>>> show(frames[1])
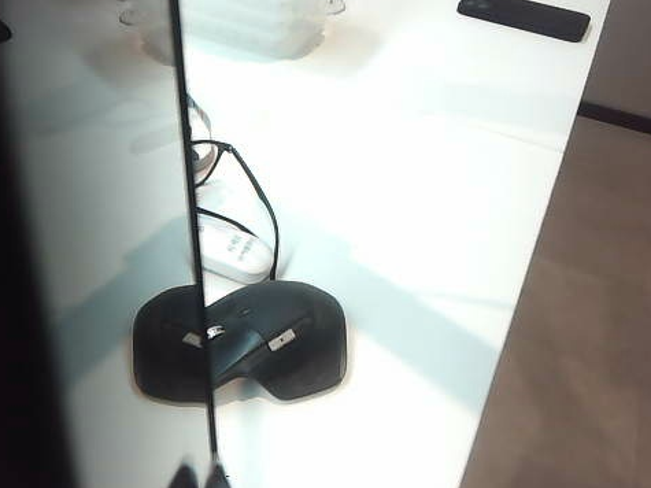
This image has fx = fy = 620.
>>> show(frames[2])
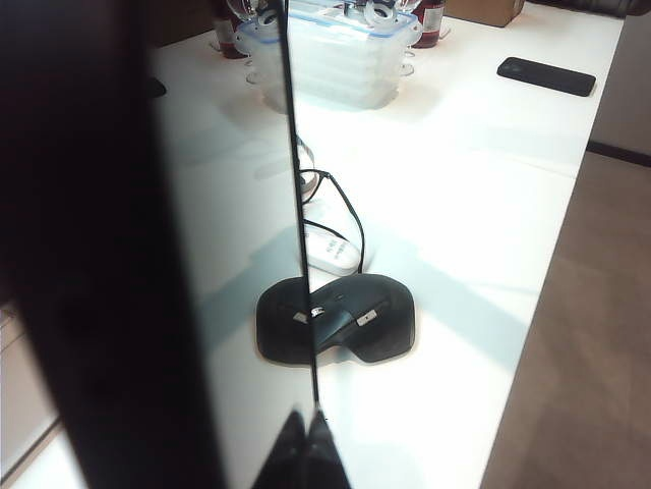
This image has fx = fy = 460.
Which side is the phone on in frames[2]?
Right.
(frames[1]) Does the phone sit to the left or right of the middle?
Right.
